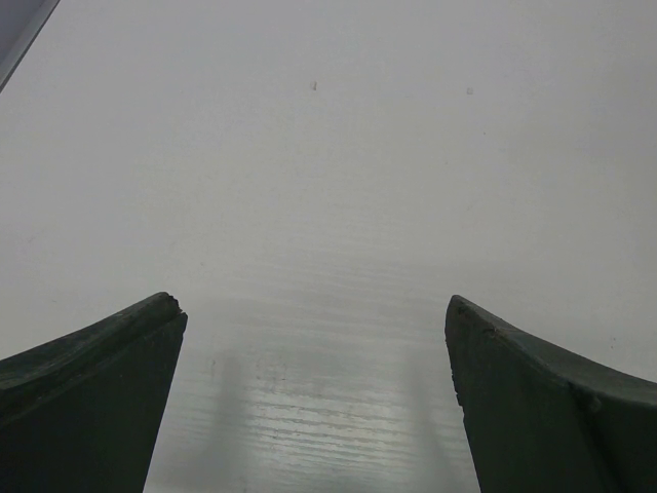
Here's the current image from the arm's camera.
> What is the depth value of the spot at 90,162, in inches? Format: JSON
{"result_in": 9.6}
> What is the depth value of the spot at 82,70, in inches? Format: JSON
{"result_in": 11.1}
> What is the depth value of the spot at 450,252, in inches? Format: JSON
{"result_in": 8.3}
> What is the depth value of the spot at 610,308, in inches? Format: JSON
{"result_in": 7.7}
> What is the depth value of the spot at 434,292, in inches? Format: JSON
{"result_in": 7.9}
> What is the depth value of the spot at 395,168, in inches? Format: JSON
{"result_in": 9.3}
